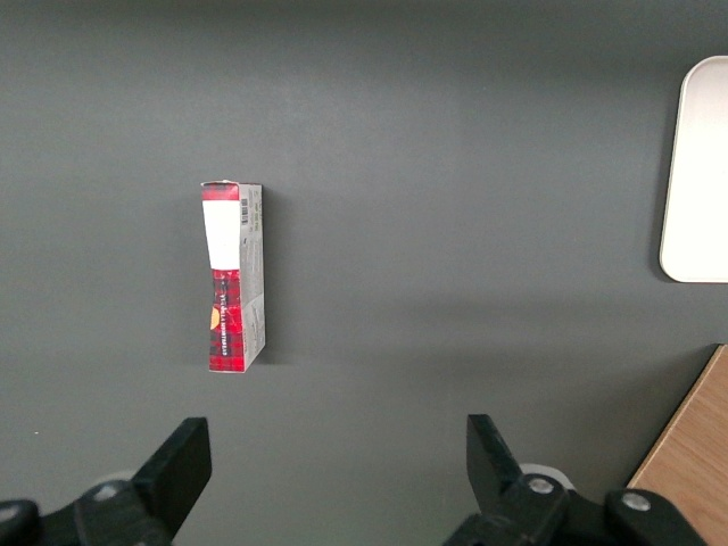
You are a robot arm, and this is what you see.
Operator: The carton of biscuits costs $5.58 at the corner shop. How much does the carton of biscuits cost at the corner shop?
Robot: $5.58
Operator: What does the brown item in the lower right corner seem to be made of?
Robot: Wood
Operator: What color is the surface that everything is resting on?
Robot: Gray
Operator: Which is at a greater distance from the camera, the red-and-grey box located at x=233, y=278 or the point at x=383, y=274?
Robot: point at x=383, y=274
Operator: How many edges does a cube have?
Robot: A cube has 12 edges.
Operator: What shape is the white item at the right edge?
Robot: Rectangular with rounded corners
